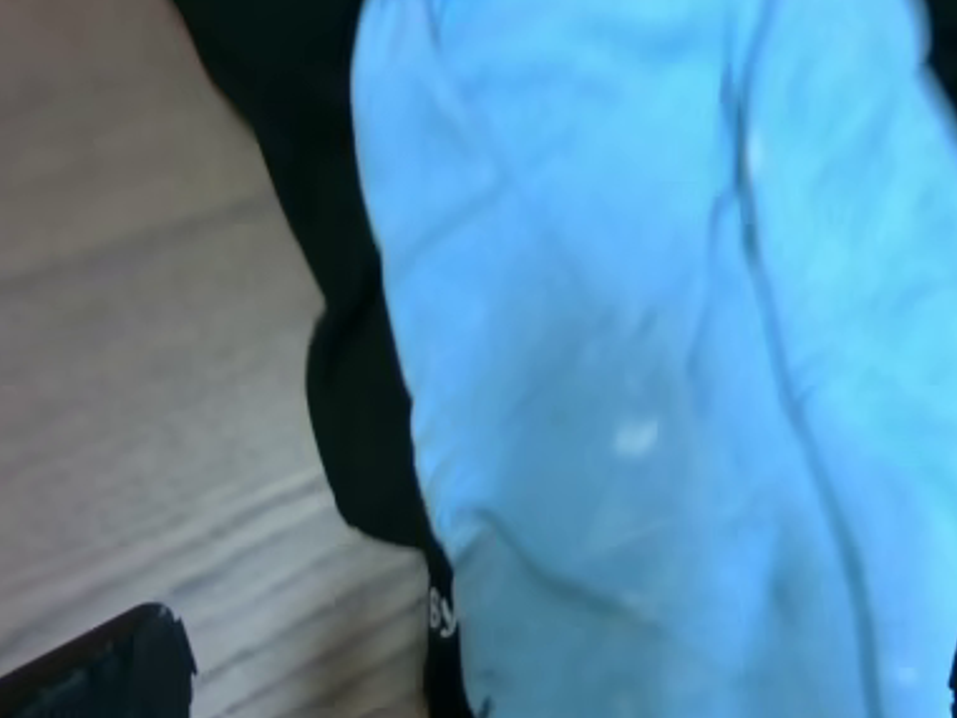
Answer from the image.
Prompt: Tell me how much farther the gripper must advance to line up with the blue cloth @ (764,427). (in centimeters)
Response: about 11.7 centimeters

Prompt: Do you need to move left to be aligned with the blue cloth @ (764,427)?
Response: nope

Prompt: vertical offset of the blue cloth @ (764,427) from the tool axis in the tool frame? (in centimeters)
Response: down: 3.7 centimeters

